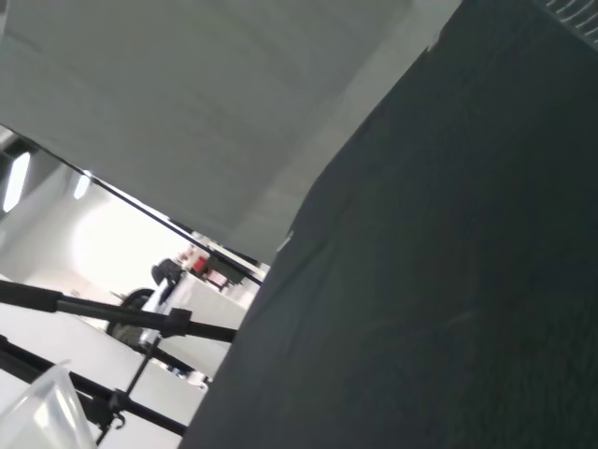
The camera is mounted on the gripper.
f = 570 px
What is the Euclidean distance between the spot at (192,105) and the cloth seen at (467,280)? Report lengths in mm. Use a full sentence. In the real scene, the spot at (192,105) and the cloth seen at (467,280) are separated by 1734 mm, point to point.
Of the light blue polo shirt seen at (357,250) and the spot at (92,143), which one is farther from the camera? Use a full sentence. There isn't a light blue polo shirt in this view.
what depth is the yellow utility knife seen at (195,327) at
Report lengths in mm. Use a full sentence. I'd need a view that shows the yellow utility knife, and this one doesn't.
